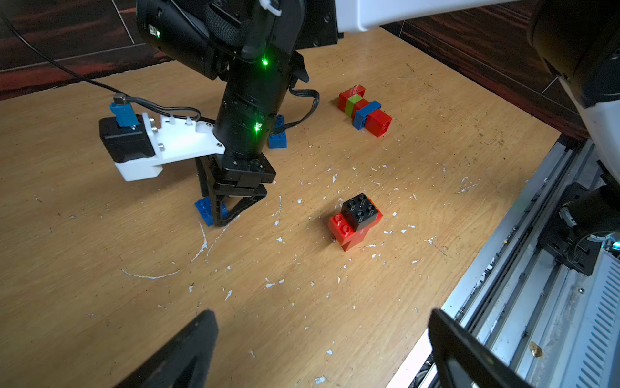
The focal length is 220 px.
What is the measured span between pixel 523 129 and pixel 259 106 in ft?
2.12

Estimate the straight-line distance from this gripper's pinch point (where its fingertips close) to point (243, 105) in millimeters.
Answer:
187

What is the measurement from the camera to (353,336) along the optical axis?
255 millimetres

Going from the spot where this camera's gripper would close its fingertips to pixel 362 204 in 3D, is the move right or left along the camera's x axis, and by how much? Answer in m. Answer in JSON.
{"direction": "right", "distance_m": 0.054}

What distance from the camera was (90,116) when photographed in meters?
0.38

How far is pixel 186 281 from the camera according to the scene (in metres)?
0.26

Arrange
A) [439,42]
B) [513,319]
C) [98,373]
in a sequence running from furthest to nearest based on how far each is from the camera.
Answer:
1. [439,42]
2. [513,319]
3. [98,373]

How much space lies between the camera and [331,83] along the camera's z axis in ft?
1.74

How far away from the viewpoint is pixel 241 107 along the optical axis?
0.21 meters

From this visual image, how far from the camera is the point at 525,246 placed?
350 millimetres

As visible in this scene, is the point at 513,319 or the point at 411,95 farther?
the point at 411,95

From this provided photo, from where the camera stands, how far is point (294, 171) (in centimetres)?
37.3

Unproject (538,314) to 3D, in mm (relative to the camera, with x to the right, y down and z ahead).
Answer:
(302, 151, 293)

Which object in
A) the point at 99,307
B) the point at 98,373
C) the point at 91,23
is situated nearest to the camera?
the point at 98,373

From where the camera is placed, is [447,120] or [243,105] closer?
[243,105]

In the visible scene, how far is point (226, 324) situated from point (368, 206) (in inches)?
8.06

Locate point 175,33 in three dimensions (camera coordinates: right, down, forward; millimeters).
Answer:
(-114, -123, 175)

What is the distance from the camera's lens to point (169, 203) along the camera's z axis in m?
0.31

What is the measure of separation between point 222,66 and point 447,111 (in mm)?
530

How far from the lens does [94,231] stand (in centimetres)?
28.1

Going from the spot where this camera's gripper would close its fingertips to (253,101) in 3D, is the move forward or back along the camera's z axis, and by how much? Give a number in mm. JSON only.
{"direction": "forward", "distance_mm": 111}

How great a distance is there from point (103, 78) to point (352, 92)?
1.683 feet

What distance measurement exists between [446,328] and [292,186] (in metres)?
0.29

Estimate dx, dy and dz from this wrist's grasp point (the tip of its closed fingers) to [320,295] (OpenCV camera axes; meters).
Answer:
(0.005, 0.067, 0.178)

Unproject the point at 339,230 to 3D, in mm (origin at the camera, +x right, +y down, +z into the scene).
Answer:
(29, 40, 261)

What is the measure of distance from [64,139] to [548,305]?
0.77 metres

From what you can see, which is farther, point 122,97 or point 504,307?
point 504,307
